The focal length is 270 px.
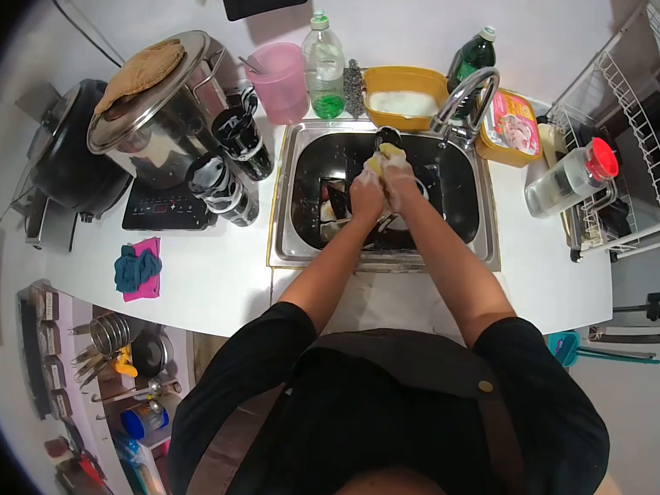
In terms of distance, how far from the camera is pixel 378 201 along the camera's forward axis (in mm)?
425

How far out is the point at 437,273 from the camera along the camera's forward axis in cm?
37.0

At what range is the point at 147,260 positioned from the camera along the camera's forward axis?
514 millimetres

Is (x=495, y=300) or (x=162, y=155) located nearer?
(x=495, y=300)

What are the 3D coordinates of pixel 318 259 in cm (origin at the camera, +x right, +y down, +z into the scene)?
(-1.7, 1.8, 40.3)

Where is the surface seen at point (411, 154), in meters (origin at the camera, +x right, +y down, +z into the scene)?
(0.201, -0.234, 0.613)

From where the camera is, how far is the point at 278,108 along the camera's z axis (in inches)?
21.14

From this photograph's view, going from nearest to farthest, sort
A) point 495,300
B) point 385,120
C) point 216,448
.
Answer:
point 216,448 → point 495,300 → point 385,120

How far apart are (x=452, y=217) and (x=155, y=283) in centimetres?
77.3

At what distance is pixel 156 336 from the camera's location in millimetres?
1146

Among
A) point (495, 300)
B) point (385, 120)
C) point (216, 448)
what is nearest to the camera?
point (216, 448)

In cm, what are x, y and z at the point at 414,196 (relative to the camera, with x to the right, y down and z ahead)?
(13.3, -8.2, 39.8)

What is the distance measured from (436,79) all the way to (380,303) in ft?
1.662

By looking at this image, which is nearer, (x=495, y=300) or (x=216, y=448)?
(x=216, y=448)

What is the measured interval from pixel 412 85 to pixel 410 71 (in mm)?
37

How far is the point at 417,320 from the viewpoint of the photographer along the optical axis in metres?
0.457

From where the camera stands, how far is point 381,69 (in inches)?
19.82

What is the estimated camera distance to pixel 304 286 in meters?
0.375

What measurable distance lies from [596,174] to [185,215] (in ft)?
2.536

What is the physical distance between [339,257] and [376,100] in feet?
1.299

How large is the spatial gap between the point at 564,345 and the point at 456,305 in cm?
152.2

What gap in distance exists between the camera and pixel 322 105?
0.516 metres
